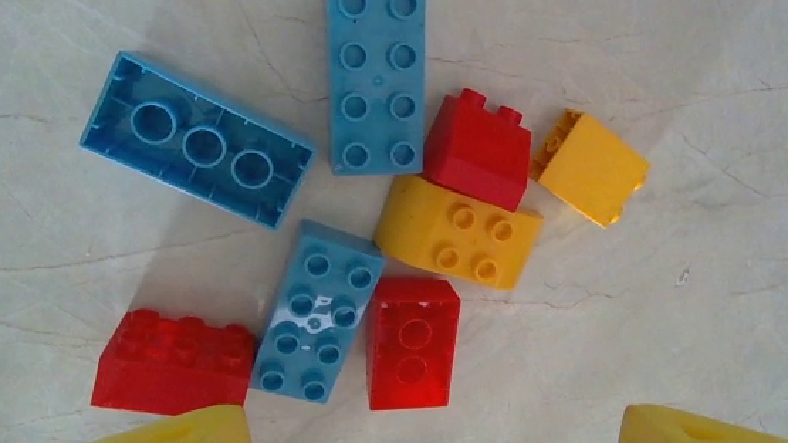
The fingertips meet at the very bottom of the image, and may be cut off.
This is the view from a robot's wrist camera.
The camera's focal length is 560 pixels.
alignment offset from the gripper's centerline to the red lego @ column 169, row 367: 8.8 cm to the left, 5.2 cm down
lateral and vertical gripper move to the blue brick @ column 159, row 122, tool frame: 8.5 cm to the left, 2.5 cm up
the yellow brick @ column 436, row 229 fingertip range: 11.7 cm
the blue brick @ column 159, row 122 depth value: 17.2 cm
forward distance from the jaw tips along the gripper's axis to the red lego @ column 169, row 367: 7.7 cm
